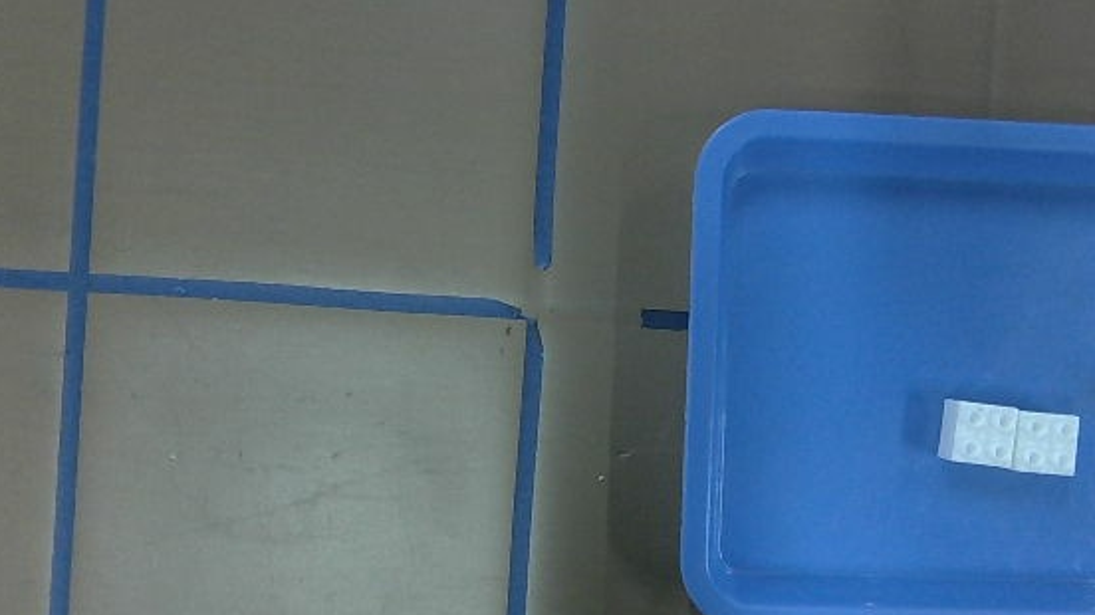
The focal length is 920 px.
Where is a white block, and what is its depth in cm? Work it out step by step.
Pixel: (976, 435)
Edge pixels: (941, 428), (1013, 438)
Apparent size = sqrt((1013 - 941)**2 + (438 - 428)**2) = 73 px
Real size ~ 3.7 cm
Distance = focal length * real size / apparent size = 920 * 3.7 / 73 = 46.6 cm
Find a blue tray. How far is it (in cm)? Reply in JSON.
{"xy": [893, 266], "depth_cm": 50.5}
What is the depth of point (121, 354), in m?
0.49
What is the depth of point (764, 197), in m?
0.50
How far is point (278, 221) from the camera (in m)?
0.49
